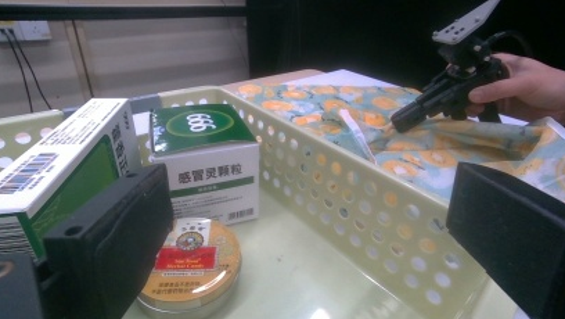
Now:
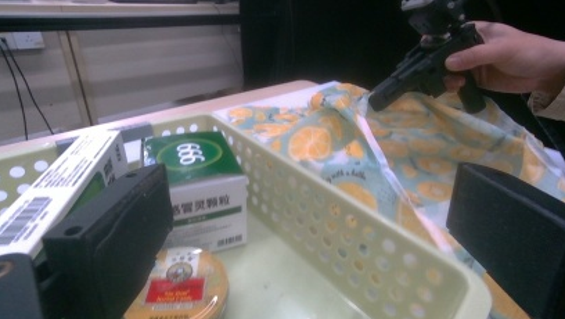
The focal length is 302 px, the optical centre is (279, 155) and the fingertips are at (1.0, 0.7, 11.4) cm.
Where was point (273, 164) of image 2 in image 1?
[286, 134]
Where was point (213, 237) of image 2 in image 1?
[224, 209]
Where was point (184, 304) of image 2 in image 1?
[196, 271]
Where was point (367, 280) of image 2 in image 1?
[386, 252]
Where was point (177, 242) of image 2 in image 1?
[187, 212]
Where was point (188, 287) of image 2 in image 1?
[199, 255]
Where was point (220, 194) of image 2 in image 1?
[232, 163]
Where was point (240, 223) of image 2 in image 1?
[252, 196]
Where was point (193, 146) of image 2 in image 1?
[203, 116]
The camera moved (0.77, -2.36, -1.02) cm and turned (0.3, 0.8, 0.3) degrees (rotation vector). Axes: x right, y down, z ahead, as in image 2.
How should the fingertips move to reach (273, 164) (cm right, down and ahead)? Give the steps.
Match in image 1: (286, 134)
Lens distortion: small
With the camera's turn undone = (286, 134) rotated by (-0.3, -0.8, -0.3) degrees = (282, 136)
Shift in y = 136 - 164 = -28 px
Pixels from centre = 136 - 155 = -19 px
Depth = (focal length * move down - pixels from centre * move ahead) / shift = (302 * (-2.36) - (-19) * (-1.02)) / (-28) = (-712.72 - 19.38) / (-28) = -732.1 / (-28) = 26.1 cm
Right of the camera = (x - centre x) * depth / focal length = (273 - 279) * 26.1 / 302 = -0.5 cm
Down from the camera = (y - centre y) * depth / focal length = (164 - 155) * 26.1 / 302 = 0.8 cm
From the fingertips = (right, down, depth) - fingertips = (-0.5, 0.8, 26.1) - (1.0, 0.7, 11.4) = (-1.5, 0.1, 14.7) cm
Is that point where the fingertips would close? no
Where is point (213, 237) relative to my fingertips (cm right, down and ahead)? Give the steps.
Match in image 1: (224, 209)
Lens distortion: small
With the camera's turn undone = (224, 209) rotated by (-0.3, -0.8, -0.3) degrees = (220, 211)
Shift in y = 211 - 237 = -26 px
Pixels from centre = 211 - 155 = 56 px
Depth = (focal length * move down - pixels from centre * move ahead) / shift = (302 * (-2.36) - 56 * (-1.02)) / (-26) = (-712.72 - (-57.12)) / (-26) = -655.6 / (-26) = 25.2 cm
Right of the camera = (x - centre x) * depth / focal length = (213 - 279) * 25.2 / 302 = -5.5 cm
Down from the camera = (y - centre y) * depth / focal length = (237 - 155) * 25.2 / 302 = 6.8 cm
From the fingertips = (right, down, depth) - fingertips = (-5.5, 6.8, 25.2) - (1.0, 0.7, 11.4) = (-6.5, 6.1, 13.8) cm
Is that point where the fingertips would close? no
